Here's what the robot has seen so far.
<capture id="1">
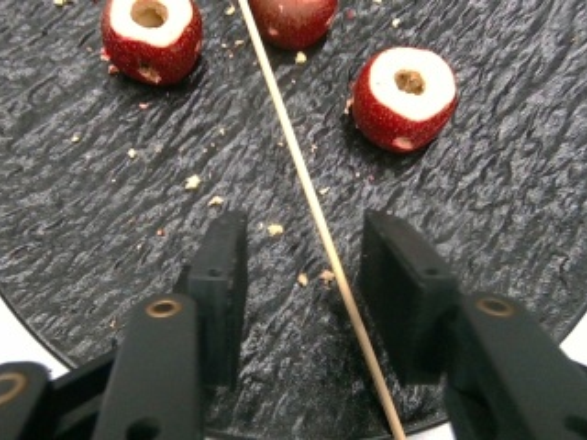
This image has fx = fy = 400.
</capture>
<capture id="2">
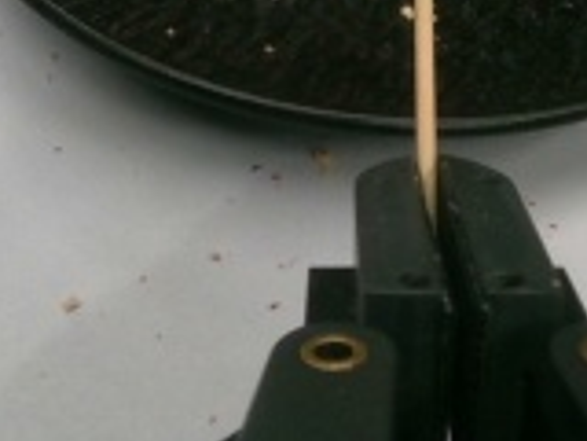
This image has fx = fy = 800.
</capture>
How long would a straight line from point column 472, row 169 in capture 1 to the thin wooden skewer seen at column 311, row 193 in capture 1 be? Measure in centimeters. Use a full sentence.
As the crow flies, point column 472, row 169 in capture 1 to the thin wooden skewer seen at column 311, row 193 in capture 1 is 5.5 centimeters.
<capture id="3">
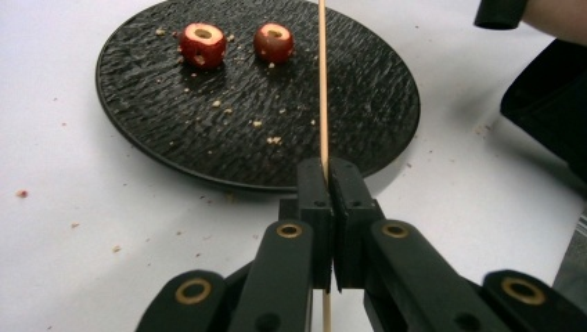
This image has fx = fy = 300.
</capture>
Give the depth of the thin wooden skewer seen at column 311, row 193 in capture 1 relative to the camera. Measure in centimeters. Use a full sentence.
The depth of the thin wooden skewer seen at column 311, row 193 in capture 1 is 12.0 centimeters.
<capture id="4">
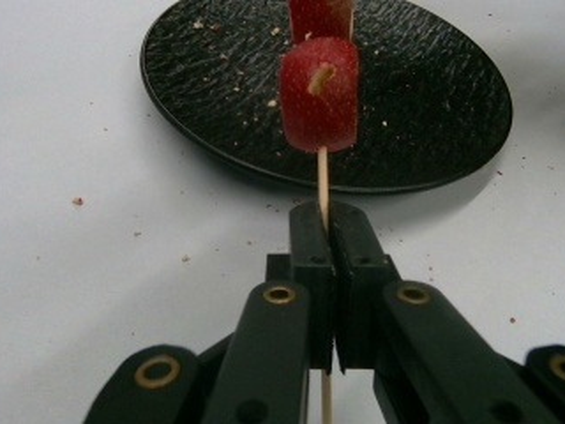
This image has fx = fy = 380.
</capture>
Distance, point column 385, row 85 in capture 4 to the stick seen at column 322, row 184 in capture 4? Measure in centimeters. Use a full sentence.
Measured point to point, point column 385, row 85 in capture 4 and the stick seen at column 322, row 184 in capture 4 are 15.5 centimeters apart.
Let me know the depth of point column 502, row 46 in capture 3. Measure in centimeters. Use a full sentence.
The z-distance from the camera to point column 502, row 46 in capture 3 is 32.9 centimeters.
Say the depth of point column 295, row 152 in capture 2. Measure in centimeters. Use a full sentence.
The range from the camera to point column 295, row 152 in capture 2 is 16.7 centimeters.
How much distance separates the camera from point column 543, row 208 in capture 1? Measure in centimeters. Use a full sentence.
Relative to the camera, point column 543, row 208 in capture 1 sits at a depth of 12.6 centimeters.
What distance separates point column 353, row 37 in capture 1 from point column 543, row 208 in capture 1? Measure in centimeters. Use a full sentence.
The distance separating point column 353, row 37 in capture 1 and point column 543, row 208 in capture 1 is roughly 8.5 centimeters.
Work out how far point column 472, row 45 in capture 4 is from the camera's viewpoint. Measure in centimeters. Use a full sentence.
The distance between the lens and point column 472, row 45 in capture 4 is 24.7 centimeters.
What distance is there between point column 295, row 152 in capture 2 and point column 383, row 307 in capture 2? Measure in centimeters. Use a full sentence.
The distance from point column 295, row 152 in capture 2 to point column 383, row 307 in capture 2 is 9.3 centimeters.
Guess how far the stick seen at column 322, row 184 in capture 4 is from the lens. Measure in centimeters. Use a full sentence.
The photo places the stick seen at column 322, row 184 in capture 4 at a depth of 10.4 centimeters.
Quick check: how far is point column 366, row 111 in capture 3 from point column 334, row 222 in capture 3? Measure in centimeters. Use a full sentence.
Measured point to point, point column 366, row 111 in capture 3 and point column 334, row 222 in capture 3 are 13.5 centimeters apart.
